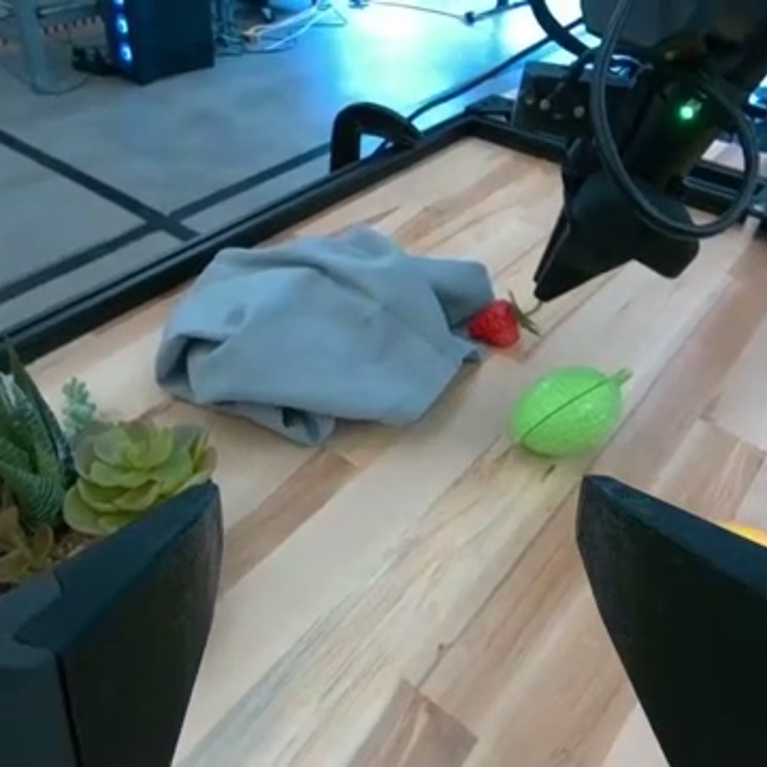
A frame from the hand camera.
The breadth of the grey cloth seen at <314, 339> is about 184 mm.
The estimated distance from the grey cloth seen at <314, 339> to the potted plant seen at <30, 482> is 192 mm.
From the camera's viewpoint, the closer of the potted plant seen at <30, 482> and the grey cloth seen at <314, 339> is the potted plant.
